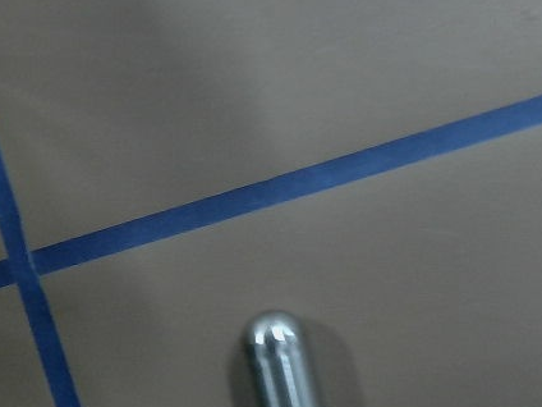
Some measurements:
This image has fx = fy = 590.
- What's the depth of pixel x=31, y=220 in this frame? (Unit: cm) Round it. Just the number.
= 23
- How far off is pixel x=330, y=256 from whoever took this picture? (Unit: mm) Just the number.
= 216
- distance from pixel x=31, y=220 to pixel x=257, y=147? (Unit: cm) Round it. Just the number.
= 9
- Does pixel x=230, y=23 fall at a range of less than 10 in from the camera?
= Yes.
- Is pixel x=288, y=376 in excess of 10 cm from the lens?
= Yes.
